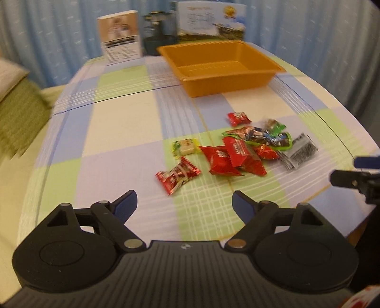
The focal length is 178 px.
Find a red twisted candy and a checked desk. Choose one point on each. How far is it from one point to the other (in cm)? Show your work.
Red twisted candy: pixel (177, 175), depth ≈ 22.8 cm
Checked desk: pixel (118, 123), depth ≈ 32.5 cm
Offset across the image ≈ 14.7 cm
Depth offset = 32.5 − 22.8 = 9.7 cm
Straight-line distance = √(offset across the image² + depth offset²) = √(14.7² + 9.7²) = 17.6 cm
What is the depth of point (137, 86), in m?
0.42
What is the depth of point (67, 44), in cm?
79.0
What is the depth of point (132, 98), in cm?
38.2
